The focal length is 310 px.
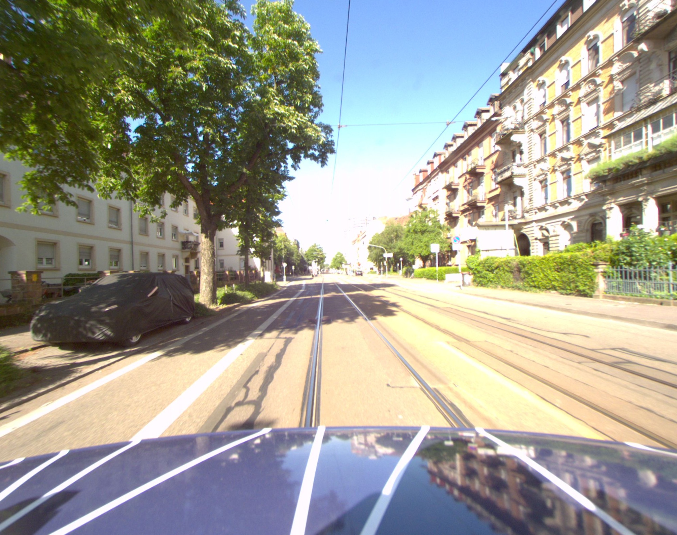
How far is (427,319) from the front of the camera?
32.8ft

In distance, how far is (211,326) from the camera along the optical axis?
32.3ft

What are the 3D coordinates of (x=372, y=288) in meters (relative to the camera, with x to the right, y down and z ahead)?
(2.73, 1.78, 26.17)

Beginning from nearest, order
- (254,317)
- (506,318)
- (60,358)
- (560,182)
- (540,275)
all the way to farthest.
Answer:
(60,358) → (506,318) → (254,317) → (540,275) → (560,182)

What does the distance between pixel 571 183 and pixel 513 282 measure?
13.2 m

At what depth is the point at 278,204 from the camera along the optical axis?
25.9 metres

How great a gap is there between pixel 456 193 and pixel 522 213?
14.1 meters

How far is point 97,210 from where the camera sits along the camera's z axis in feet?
64.6

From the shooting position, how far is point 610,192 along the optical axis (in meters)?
16.5

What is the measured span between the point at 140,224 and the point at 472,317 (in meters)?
26.0

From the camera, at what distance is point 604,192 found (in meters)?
16.7

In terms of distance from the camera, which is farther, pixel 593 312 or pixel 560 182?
pixel 560 182

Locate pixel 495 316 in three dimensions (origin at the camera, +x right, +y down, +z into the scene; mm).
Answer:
(5116, 1631, 10394)

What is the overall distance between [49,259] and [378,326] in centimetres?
1886

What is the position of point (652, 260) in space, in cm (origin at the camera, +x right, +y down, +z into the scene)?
(1115, -22, 1164)

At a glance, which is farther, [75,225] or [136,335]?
[75,225]

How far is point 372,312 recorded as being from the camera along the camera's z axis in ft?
37.8

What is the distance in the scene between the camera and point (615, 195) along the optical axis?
54.4 feet

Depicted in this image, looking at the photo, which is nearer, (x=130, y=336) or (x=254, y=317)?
(x=130, y=336)

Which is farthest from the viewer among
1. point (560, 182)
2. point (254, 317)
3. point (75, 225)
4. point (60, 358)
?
point (560, 182)

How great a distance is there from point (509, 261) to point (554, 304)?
6401 mm

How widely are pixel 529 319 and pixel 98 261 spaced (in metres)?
24.1

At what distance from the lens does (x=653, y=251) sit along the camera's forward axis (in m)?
11.2
